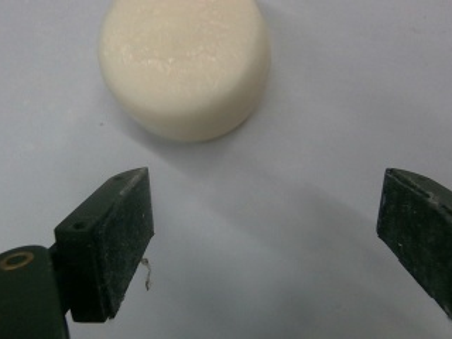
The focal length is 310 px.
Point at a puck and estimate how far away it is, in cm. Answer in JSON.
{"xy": [185, 64], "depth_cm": 10.6}
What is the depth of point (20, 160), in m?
0.142
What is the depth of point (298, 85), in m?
0.137
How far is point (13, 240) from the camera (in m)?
0.135
